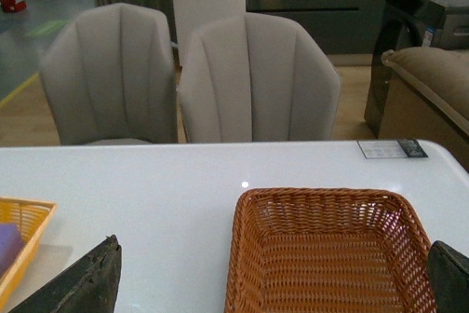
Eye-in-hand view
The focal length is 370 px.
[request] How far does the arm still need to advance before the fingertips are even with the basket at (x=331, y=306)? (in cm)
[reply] 24.5 centimeters
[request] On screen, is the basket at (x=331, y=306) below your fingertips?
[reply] yes
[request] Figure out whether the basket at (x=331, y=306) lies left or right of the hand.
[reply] right
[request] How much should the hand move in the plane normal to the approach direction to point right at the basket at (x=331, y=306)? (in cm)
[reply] right 10.4 centimeters / down 32.2 centimeters
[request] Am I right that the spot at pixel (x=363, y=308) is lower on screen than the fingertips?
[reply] yes
